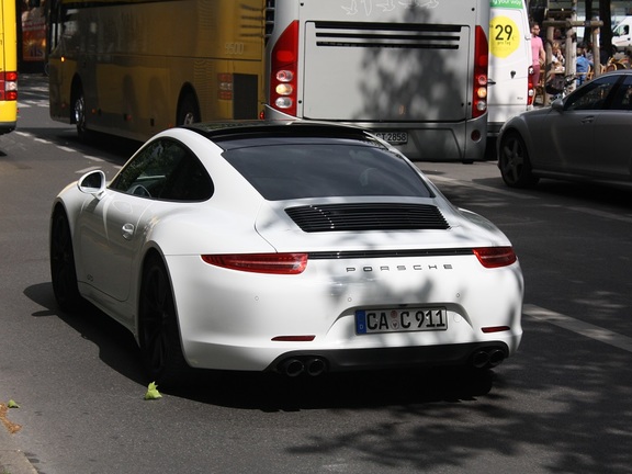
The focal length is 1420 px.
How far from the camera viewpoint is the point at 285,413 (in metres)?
6.91

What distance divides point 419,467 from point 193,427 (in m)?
1.19

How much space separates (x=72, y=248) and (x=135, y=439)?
297 centimetres

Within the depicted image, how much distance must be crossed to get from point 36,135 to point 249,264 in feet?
71.3

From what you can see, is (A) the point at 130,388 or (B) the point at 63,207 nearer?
(A) the point at 130,388

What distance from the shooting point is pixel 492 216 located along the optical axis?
592 inches

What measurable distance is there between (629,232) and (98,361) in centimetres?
740

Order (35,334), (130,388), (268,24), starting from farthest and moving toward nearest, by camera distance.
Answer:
1. (268,24)
2. (35,334)
3. (130,388)

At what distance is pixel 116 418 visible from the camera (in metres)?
6.79

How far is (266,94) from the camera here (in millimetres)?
16576

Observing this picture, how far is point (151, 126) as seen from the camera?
68.4 feet

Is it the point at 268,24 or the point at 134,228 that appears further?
the point at 268,24

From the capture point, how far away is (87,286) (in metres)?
8.84

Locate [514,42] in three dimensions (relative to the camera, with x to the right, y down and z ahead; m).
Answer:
(3.17, -3.12, 22.82)

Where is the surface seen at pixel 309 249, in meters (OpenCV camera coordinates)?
(-0.03, 0.06, 6.67)

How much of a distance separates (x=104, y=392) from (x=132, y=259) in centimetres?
78

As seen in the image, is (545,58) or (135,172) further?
(545,58)

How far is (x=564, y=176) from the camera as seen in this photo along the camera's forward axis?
1731 centimetres

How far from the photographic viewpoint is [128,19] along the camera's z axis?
2180 cm

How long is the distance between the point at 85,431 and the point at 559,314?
13.5ft

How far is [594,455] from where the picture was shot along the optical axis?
616cm

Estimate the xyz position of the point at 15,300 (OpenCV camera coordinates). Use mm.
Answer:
(-2116, 445, 10040)

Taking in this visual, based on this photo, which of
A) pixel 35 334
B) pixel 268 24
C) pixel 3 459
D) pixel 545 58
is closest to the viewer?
pixel 3 459
